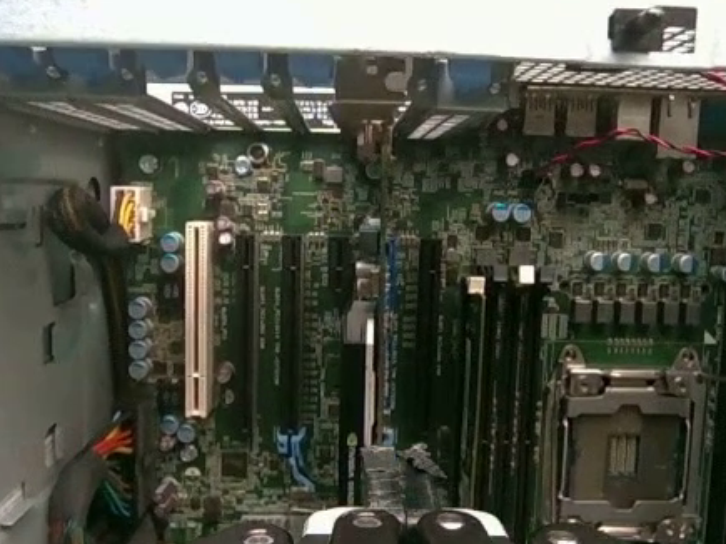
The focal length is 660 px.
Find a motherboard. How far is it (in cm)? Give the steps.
Pixel: (488, 306)
Opposite edges: (130, 325), (722, 344)
Span in the image = sqrt((722 - 130)^2 + (344 - 325)^2) = 592 px
Real span ≈ 27.2 cm
Distance = focal length * real span / span in the image = 660 * 27.2 / 592 = 30.3 cm
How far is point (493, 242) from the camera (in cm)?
29.8
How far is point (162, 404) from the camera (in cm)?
29.8
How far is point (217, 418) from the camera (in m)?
0.303
